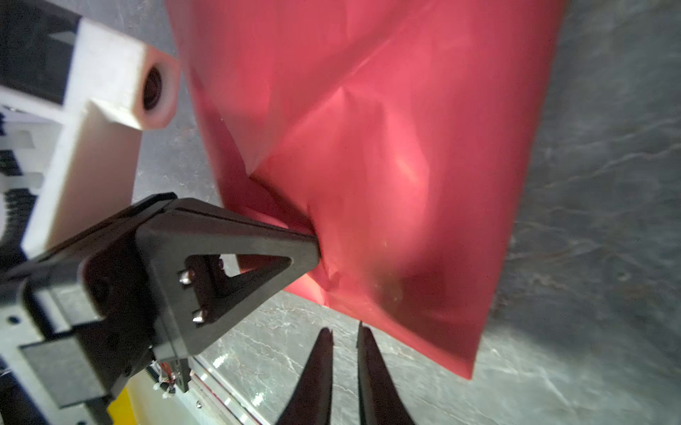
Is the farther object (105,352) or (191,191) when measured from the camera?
(191,191)

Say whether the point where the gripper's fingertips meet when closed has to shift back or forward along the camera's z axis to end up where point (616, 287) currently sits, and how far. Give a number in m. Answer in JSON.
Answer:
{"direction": "back", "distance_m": 0.018}

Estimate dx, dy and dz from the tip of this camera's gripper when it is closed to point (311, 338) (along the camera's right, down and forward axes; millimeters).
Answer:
(-21, 37, 72)

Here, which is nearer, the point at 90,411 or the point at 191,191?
the point at 90,411

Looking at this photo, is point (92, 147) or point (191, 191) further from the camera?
point (191, 191)

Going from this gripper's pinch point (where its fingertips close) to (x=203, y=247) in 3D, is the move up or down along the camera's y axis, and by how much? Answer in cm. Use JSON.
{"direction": "up", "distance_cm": 3.2}

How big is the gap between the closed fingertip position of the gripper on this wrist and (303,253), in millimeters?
48

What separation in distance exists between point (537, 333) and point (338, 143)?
103 millimetres

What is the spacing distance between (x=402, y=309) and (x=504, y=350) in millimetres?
43

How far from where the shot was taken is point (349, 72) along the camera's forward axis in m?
0.080

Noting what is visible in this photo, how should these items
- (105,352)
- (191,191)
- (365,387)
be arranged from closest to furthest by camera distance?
1. (365,387)
2. (105,352)
3. (191,191)

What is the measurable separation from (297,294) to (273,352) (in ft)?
0.230

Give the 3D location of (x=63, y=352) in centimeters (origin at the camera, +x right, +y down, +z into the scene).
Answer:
(-9.3, 4.6, 7.9)

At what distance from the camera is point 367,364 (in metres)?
0.071

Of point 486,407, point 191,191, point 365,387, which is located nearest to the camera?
point 365,387

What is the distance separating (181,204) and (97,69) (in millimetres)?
60

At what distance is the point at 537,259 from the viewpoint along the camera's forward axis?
0.086 metres

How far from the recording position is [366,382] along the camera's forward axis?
66mm

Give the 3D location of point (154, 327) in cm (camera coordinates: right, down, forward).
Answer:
(-8.8, 5.4, 11.1)

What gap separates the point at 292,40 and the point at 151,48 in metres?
0.055

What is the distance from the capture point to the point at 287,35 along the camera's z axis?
91mm

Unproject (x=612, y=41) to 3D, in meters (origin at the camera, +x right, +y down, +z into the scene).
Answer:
(0.075, -0.042, 0.066)

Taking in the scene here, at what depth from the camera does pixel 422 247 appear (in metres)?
0.103

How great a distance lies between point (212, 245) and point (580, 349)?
0.150 m

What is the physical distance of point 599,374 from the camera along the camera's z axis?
0.273ft

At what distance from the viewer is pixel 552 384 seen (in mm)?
92

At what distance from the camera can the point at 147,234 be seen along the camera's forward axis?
0.323ft
